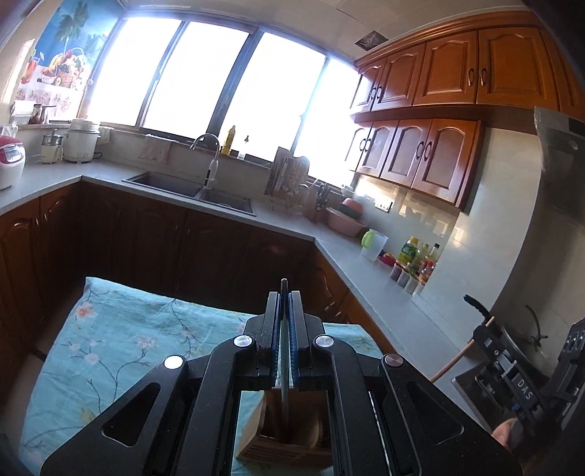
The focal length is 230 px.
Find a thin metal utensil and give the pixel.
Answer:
(284, 370)

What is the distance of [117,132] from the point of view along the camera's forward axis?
123.8 cm

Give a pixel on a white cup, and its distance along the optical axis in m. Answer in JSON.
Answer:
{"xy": [373, 245], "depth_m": 1.220}

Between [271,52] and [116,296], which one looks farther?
[271,52]

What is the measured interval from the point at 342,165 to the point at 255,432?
1.817 meters

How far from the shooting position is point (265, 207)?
1.525m

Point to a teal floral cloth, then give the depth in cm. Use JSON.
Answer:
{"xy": [117, 330], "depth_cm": 33.1}

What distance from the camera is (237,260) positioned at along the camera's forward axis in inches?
48.65

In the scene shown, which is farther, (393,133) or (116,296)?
(393,133)

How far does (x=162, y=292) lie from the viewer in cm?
120.8

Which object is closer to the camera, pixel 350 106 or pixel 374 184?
pixel 350 106

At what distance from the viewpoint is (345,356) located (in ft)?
0.217

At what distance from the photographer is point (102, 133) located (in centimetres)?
115.2

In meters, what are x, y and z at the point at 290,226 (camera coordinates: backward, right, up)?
(-1.298, 0.052, 0.078)

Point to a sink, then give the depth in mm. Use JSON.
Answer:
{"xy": [189, 186], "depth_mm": 1399}

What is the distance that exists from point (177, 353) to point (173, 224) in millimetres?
864

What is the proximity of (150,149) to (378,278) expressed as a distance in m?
1.684

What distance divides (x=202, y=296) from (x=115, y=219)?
0.681 m

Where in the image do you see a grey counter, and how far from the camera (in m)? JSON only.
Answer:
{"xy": [369, 271], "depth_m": 1.059}

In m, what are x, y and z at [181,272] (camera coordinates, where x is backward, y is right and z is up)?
(-1.190, -0.568, -0.181)

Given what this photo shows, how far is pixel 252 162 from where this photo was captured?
5.098 feet

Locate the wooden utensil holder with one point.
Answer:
(289, 445)

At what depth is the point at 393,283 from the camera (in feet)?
3.297
